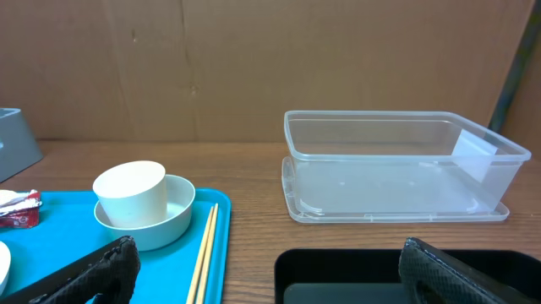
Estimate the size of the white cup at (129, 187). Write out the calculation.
Actual span ≈ 7.9 cm
Opposite edges: (128, 163), (132, 227)
Apparent span = √((132 - 128)² + (227 - 163)²) = 64 px
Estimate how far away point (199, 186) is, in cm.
47.4
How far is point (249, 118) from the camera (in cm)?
62.0
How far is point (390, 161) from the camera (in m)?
0.34
